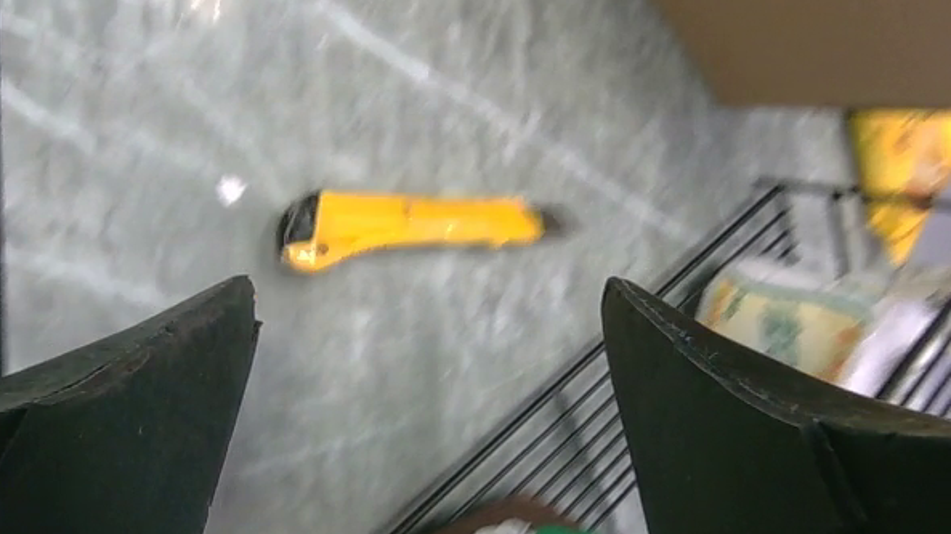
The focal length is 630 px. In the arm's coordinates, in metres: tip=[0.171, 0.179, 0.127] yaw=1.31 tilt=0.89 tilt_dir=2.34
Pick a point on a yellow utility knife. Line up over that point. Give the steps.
Yellow utility knife: at (329, 226)
Where the gripper would land: (274, 224)
Offset right in the image: about 0.020 m
Offset up in the image: about -0.002 m
Image right, in the arm's axes = (cos(yaw), sin(yaw)) = (cos(1.31), sin(1.31)) = (0.258, 0.966)
Image up, in the arm's axes = (-sin(yaw), cos(yaw)) = (-0.966, 0.258)
Move = offset right * image right + offset up * image up = 0.020 * (0.258, 0.966) + (-0.002) * (-0.966, 0.258) = (0.007, 0.019) m
Target = tip + move = (0.171, 0.179) + (0.007, 0.019) = (0.178, 0.198) m
Length of the move = sqrt(0.007^2 + 0.019^2) = 0.02025 m
Lined up before moving (within 0.02 m)? 0.02025 >= 0.02, so no
